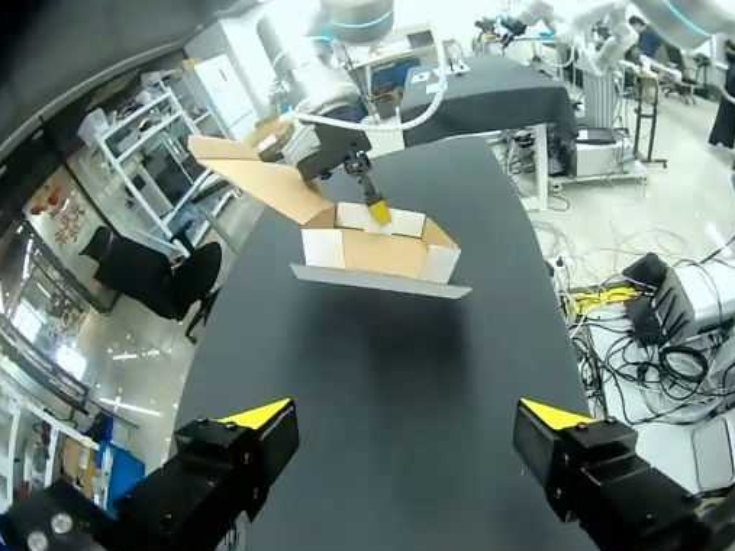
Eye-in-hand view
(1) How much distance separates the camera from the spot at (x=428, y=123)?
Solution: ~115.7 cm
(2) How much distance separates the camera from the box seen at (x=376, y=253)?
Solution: ~44.1 cm
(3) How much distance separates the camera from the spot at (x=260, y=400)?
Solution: ~44.4 cm
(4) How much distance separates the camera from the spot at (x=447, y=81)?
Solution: ~128.6 cm
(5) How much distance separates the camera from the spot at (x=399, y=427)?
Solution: ~33.5 cm
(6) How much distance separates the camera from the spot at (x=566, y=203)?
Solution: ~144.4 cm
